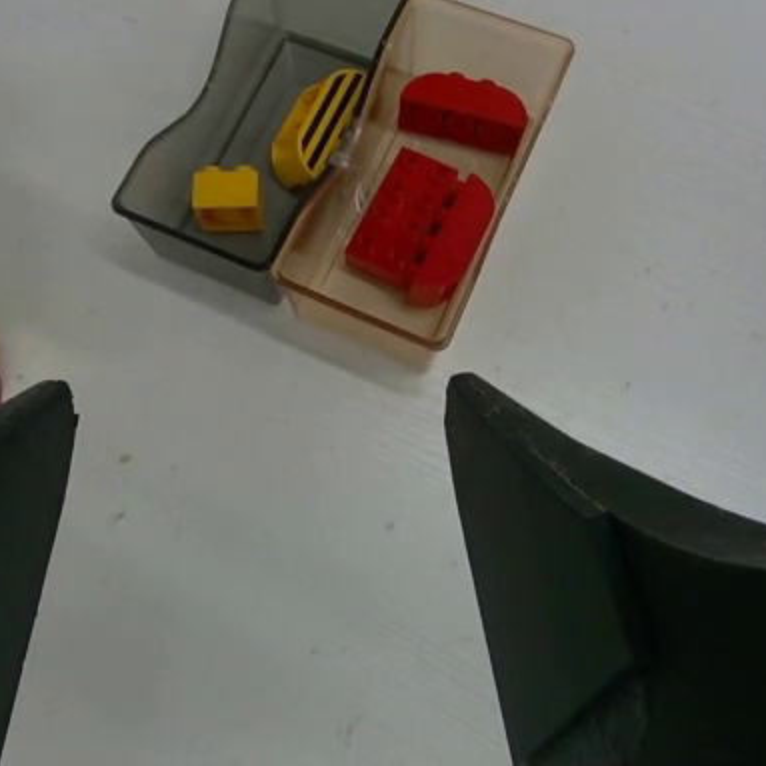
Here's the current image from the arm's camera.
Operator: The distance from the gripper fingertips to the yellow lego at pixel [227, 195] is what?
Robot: 0.241 m.
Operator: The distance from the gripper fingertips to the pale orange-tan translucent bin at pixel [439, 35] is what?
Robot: 0.287 m.
